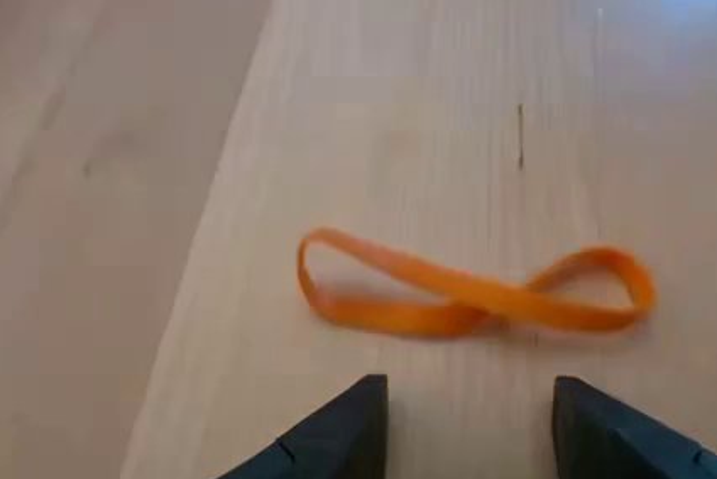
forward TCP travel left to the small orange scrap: 0.009 m
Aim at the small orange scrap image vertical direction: Up
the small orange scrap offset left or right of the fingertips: 0.003 m to the right
